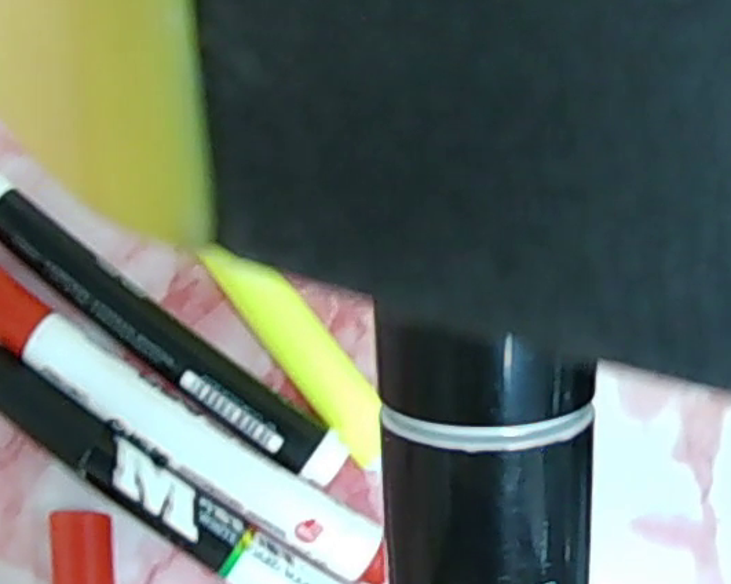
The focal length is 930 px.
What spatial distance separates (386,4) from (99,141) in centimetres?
1.6

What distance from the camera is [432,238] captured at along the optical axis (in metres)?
0.03

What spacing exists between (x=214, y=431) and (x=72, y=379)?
0.124ft

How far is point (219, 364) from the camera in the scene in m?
0.23

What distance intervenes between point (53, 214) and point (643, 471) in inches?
7.23

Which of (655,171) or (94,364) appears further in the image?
(94,364)

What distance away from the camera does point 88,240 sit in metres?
0.25

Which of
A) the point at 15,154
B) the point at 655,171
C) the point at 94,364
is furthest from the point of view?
the point at 15,154

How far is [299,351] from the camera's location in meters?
0.24

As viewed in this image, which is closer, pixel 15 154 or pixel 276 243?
pixel 276 243

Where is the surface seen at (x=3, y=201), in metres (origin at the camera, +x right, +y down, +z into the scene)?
(-0.097, -0.021, 0.233)

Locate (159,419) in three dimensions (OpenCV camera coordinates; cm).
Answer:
(-5.1, 3.2, 22.4)

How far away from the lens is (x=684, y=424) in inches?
10.62

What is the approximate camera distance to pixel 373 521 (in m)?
0.23

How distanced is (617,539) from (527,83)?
24.7 cm

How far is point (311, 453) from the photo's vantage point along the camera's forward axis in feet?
0.76

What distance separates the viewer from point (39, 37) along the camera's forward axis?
0.144ft
